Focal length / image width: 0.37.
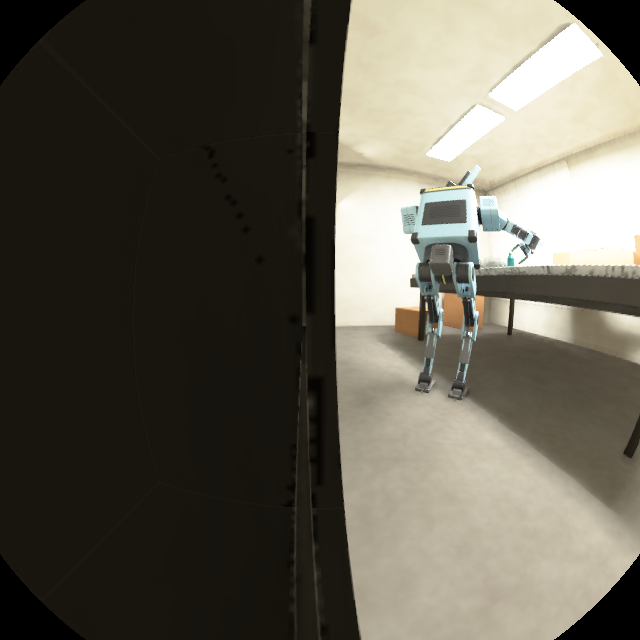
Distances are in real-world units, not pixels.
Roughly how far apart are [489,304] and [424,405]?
12.489 feet

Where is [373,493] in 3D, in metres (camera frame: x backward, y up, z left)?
(-0.578, -0.525, -0.162)

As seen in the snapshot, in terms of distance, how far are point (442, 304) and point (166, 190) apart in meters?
4.187

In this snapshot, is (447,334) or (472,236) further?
(447,334)

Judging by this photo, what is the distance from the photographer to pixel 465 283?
3.183 feet

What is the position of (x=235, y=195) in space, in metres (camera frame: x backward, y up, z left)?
(-0.140, 0.084, 0.057)

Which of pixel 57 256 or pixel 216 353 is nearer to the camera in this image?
pixel 57 256

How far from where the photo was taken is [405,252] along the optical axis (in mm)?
3509

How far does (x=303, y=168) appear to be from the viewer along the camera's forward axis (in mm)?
3289

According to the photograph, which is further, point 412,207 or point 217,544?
point 412,207

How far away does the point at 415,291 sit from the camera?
360.6cm

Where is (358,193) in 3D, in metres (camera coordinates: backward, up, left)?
(-3.335, 1.970, -0.600)

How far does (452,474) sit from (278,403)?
0.681 m

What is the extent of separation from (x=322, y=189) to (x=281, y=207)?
1.516 feet

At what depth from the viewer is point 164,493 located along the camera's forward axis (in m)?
0.051

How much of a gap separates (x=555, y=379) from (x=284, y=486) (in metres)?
1.962

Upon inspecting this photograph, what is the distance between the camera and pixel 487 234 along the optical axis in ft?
11.625

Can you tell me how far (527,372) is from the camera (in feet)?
4.383

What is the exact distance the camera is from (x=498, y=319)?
353.1cm

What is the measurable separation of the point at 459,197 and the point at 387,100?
1709 mm

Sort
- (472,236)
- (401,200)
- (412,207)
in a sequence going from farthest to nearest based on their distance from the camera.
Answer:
(401,200), (412,207), (472,236)

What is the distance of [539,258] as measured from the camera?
2.436 metres

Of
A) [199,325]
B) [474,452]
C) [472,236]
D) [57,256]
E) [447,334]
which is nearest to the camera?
[57,256]
